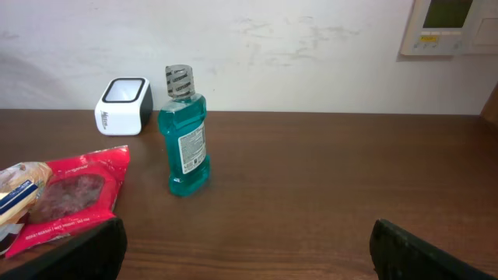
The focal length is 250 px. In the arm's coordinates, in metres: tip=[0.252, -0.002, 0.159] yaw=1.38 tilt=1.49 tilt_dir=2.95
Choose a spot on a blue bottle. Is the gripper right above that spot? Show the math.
Blue bottle: pixel (182, 113)
Going straight down, the gripper lands: below the picture
Gap right in the picture ≈ -0.078 m
Gap up in the picture ≈ 0.211 m
Picture right, in the arm's axes = (cos(yaw), sin(yaw)) = (cos(1.38), sin(1.38)) = (0.190, 0.982)
Picture up, in the arm's axes = (-sin(yaw), cos(yaw)) = (-0.982, 0.190)
Move = gap right × picture right + gap up × picture up = -0.078 × (0.190, 0.982) + 0.211 × (-0.982, 0.190) = (-0.222, -0.037) m
New position = tip + move = (0.252, -0.002) + (-0.222, -0.037) = (0.030, -0.039) m
Distance to move = √((-0.222)² + (-0.037)²) = 0.225 m
Lined up (within 0.02 m)? 0.225 ≥ 0.02, so no
